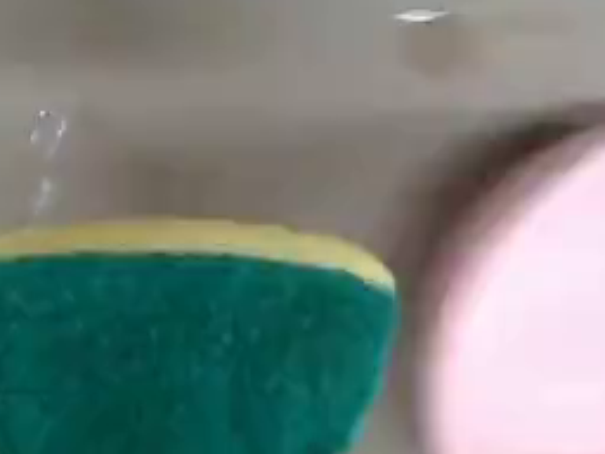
- Depth estimate for the sponge located at <168, 360>, please.
- About 11.9 cm.
- Depth estimate for the point at <495, 417>, please.
- About 26.5 cm.
- Depth estimate for the point at <535, 251>, please.
- About 26.2 cm.
- Depth estimate for the point at <332, 232>, please.
- About 27.4 cm.
- Depth estimate for the point at <62, 15>, please.
- About 24.0 cm.
- Depth estimate for the point at <17, 339>, please.
- About 11.7 cm.
- What is the distance between the camera and the point at <462, 197>?
- About 27.7 cm.
